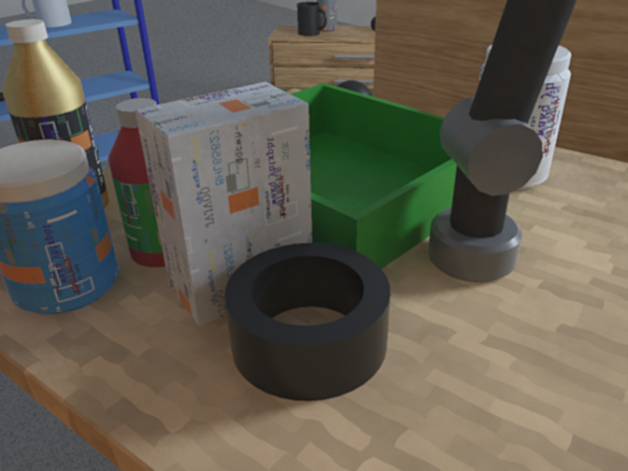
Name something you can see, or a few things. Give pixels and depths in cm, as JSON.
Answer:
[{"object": "box", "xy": [225, 185], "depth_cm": 38.2}, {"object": "jar", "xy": [45, 224], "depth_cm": 39.6}]

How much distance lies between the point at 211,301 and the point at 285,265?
2.38 inches

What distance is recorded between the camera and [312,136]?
0.72 metres

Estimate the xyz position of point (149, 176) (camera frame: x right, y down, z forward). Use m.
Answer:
(-0.117, -0.042, 0.408)

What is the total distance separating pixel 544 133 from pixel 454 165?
0.392ft

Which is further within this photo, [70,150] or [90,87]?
[90,87]

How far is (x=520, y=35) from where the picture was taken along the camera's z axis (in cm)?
37.7

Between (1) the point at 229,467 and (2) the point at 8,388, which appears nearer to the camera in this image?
(1) the point at 229,467

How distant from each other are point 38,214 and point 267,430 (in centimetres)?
21.2

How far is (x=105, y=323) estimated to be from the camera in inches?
16.93

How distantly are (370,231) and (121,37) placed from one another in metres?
1.64

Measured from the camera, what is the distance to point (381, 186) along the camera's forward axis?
60.1 cm

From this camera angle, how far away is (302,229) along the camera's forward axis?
439mm

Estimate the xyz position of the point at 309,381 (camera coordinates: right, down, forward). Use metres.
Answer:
(-0.003, 0.090, 0.353)

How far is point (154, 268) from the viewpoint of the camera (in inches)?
19.25

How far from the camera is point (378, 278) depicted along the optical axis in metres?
0.39

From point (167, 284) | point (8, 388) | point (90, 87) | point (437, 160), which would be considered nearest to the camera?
point (167, 284)

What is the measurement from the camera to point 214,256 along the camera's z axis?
1.322 ft
